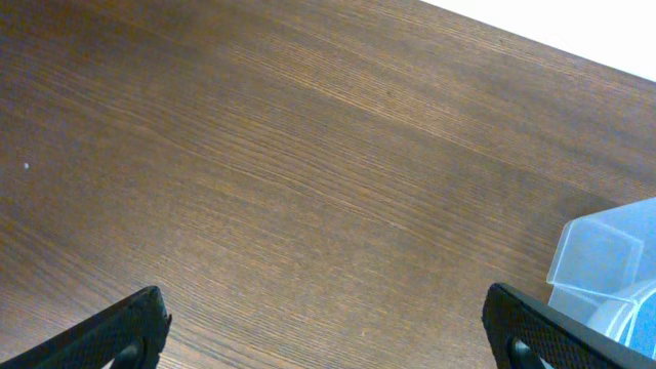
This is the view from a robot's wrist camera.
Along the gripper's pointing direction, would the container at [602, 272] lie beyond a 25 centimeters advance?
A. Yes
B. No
B

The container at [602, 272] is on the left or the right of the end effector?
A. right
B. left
A

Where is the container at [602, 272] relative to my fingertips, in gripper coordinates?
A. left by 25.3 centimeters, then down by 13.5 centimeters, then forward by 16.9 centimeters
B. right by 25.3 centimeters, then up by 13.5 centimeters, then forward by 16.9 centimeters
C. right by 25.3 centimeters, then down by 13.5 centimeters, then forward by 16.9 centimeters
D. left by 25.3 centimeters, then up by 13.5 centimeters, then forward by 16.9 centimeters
C

